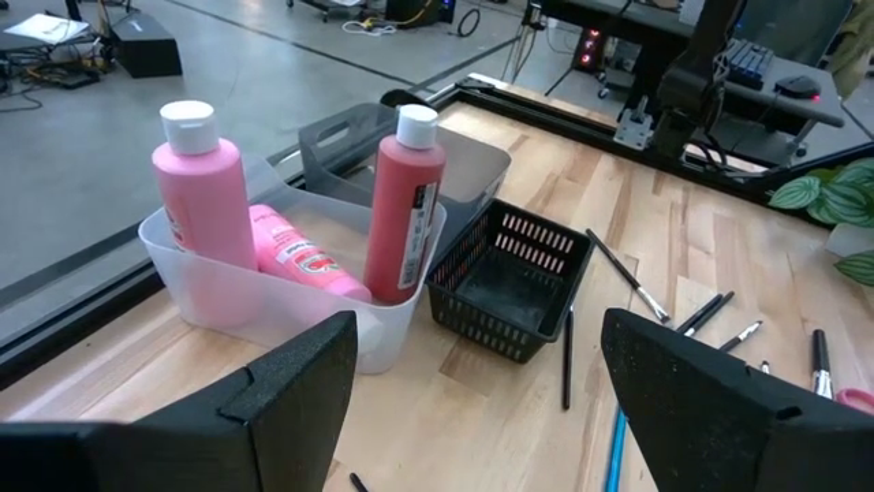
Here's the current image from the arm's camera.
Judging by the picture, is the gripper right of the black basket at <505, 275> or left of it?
left

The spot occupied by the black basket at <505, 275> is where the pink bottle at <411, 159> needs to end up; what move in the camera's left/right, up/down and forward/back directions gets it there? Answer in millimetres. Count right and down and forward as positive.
(86, 88, 141)

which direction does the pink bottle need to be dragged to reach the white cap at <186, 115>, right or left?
left

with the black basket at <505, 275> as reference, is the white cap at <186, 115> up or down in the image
up

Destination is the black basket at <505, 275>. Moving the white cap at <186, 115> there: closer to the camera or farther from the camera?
farther

